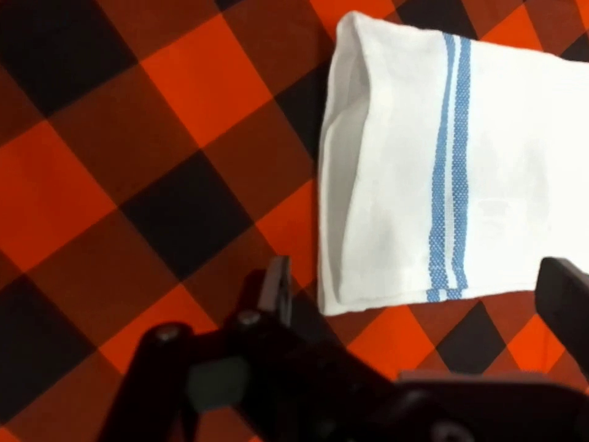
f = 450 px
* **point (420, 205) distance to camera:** 8.7 inches
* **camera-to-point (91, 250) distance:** 7.0 inches
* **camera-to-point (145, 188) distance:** 7.1 inches
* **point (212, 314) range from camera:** 7.7 inches
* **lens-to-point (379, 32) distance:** 7.6 inches
